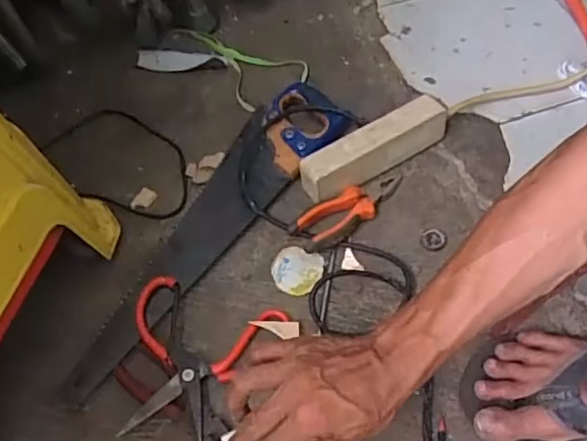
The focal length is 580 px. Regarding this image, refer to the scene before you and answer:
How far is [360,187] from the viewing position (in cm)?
70.4

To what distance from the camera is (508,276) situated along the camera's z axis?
408 millimetres

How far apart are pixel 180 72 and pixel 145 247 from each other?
0.293 m

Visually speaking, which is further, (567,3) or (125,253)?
(567,3)

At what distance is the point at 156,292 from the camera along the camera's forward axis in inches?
25.94

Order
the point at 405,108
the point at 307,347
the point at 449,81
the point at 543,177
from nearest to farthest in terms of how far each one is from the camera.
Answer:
the point at 543,177, the point at 307,347, the point at 405,108, the point at 449,81

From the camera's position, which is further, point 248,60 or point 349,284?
point 248,60

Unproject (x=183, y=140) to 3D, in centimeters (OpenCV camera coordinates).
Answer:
(-15.0, -10.9, 80.1)

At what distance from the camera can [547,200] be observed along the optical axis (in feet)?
1.316

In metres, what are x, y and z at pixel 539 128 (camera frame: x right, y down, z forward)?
(0.329, -0.123, 0.765)

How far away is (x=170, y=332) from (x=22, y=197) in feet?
0.671

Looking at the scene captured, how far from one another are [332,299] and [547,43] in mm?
513

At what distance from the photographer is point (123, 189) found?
2.462 feet

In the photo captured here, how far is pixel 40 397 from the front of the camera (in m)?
0.627

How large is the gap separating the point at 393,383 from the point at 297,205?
33.6 cm

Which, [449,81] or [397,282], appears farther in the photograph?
[449,81]

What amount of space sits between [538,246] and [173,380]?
384mm

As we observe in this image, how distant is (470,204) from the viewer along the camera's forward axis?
2.344ft

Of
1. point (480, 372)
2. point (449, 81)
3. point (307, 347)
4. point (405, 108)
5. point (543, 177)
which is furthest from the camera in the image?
point (449, 81)

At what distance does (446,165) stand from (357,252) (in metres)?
0.179

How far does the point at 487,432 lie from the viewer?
540mm

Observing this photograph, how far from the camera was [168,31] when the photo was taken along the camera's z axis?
0.906 metres

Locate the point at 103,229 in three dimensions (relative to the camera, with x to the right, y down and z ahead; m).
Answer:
(-0.220, 0.011, 0.686)
